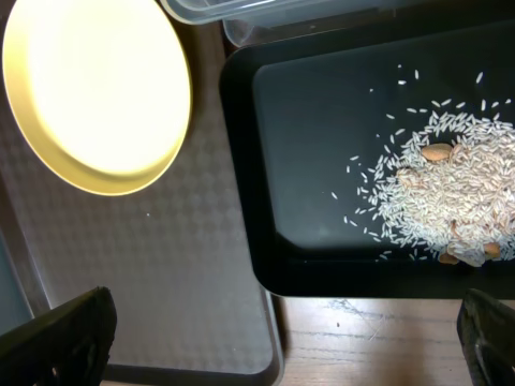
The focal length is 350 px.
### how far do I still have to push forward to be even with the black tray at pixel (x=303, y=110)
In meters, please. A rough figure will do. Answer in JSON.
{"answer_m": 0.20}

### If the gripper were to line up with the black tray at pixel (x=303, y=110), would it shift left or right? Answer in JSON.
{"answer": "right"}

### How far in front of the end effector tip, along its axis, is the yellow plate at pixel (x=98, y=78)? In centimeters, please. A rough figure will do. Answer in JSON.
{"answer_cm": 24}

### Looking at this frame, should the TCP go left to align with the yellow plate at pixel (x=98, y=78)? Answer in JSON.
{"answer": true}

